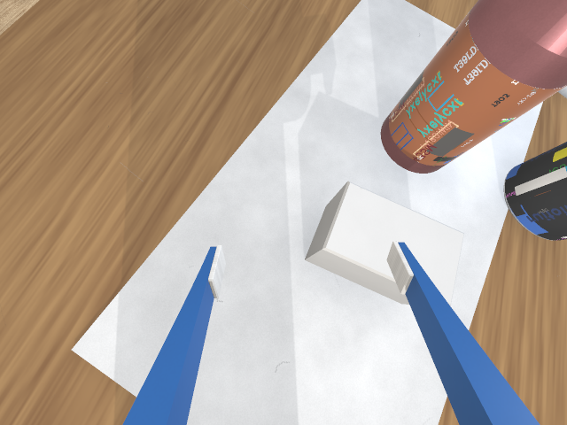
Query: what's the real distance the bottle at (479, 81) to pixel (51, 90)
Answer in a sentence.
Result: The distance is about 30.9 cm.
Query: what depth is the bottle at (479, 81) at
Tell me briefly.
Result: 14.5 cm, roughly.
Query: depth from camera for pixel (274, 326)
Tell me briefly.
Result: About 17.8 cm from the camera.
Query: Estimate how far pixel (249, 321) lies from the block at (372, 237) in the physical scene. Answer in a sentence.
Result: It comes to 10.0 cm.
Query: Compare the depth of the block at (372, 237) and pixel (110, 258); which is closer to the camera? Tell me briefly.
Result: The block at (372, 237).
